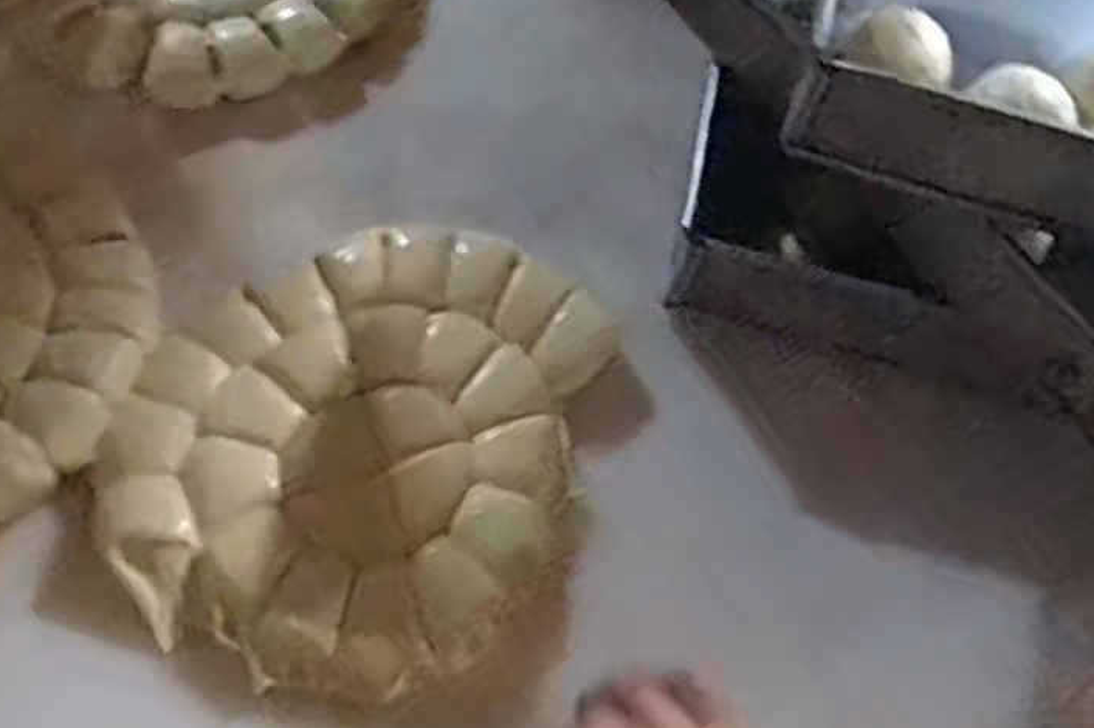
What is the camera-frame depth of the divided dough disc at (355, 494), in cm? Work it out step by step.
Opposite edges: (90, 468), (575, 464)
True span across the line of sight ≈ 23.7 cm
Span in pixels = sqrt((575 - 90)^2 + (468 - 464)^2) = 485 px
Focal length ≈ 1120 px
Depth = focal length * true span / span in pixels = 1120 * 23.7 / 485 = 54.7 cm
